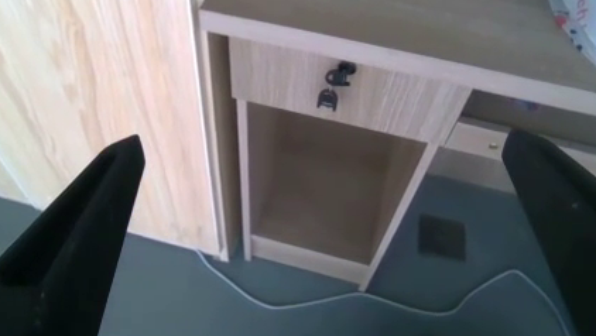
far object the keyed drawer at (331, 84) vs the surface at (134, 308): surface at (134, 308)
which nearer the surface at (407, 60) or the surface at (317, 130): surface at (407, 60)
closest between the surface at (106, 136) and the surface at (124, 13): surface at (124, 13)
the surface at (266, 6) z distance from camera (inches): 20.0
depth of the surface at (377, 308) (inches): 39.8
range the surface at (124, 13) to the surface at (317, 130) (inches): 24.3
